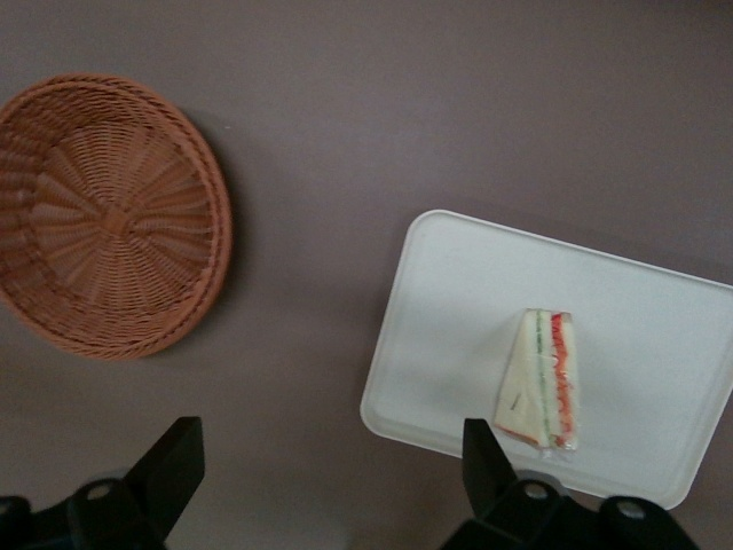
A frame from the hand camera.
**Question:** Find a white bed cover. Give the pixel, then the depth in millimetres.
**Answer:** No white bed cover visible.

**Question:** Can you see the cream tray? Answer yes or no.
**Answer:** Yes.

